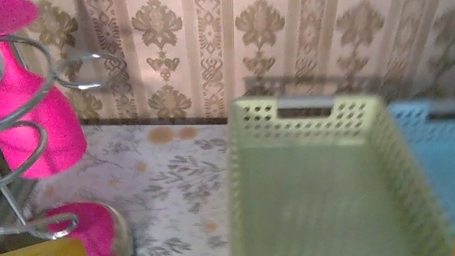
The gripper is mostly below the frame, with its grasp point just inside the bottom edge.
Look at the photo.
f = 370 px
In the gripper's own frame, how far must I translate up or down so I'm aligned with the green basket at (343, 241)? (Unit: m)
Go 0.240 m down.
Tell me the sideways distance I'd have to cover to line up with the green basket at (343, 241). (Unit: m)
I'd say 0.092 m right.
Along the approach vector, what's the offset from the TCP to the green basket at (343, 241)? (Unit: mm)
The green basket at (343, 241) is 250 mm ahead.
